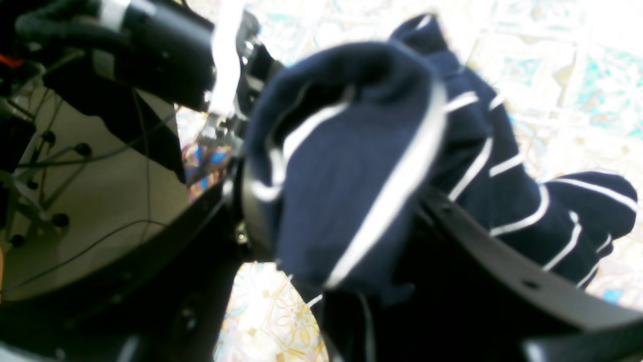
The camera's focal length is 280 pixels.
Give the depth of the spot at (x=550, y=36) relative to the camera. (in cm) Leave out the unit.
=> 24.4
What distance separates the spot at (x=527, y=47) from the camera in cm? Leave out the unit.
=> 24.8
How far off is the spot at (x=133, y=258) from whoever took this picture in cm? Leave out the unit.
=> 6.3
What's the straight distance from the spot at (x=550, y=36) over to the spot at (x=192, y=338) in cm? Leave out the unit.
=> 34.1
